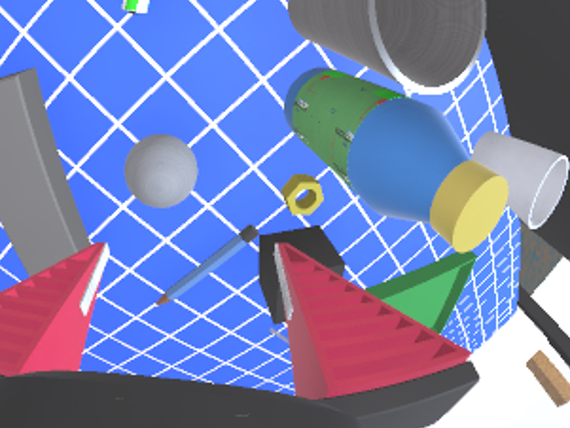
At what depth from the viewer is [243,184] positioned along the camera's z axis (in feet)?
0.737

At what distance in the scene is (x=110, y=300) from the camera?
24.5cm

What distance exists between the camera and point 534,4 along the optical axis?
29.9 cm

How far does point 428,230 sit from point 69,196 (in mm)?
325

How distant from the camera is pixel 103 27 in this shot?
0.140 m

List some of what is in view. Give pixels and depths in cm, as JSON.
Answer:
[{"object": "block", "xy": [21, 169], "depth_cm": 14.0}, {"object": "bottle", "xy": [396, 154], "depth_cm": 11.8}, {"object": "ball", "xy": [160, 171], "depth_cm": 15.7}, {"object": "pencil", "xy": [209, 264], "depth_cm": 24.2}, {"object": "cube", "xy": [305, 243], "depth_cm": 24.7}, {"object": "cup", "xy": [409, 8], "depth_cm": 13.9}]

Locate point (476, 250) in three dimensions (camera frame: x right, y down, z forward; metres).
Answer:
(0.258, 0.057, 0.395)

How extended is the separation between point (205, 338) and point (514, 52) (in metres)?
0.597

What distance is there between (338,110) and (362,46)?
42 mm

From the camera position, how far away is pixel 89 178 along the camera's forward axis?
185 millimetres

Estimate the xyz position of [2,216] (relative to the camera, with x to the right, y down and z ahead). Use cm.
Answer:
(-17.0, 0.9, 14.9)

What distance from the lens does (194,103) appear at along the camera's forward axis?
18.3cm

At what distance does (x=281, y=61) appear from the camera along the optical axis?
18.7cm

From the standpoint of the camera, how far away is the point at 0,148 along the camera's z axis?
5.07 inches

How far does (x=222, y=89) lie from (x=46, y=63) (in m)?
0.109
